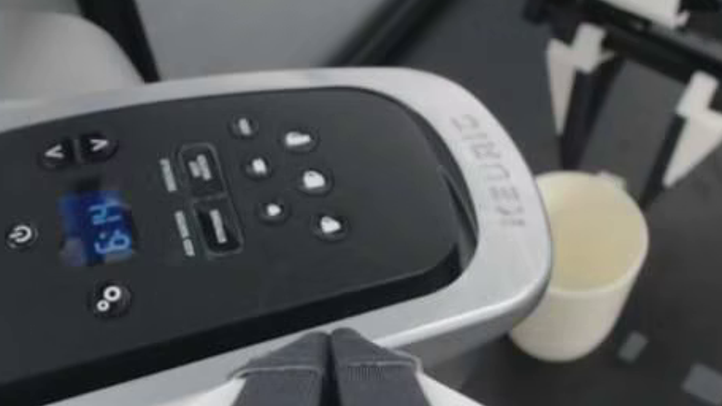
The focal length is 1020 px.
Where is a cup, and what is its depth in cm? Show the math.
Pixel: (597, 222)
Endpoints: (567, 361), (600, 175)
Size in the image = sqrt((600 - 567)^2 + (361 - 175)^2) = 189 px
True size: about 10.5 cm
Depth = focal length * true size / size in the image = 1020 * 10.5 / 189 = 56.7 cm
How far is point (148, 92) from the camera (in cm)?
29.3
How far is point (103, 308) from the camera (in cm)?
24.6
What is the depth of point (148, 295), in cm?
25.0
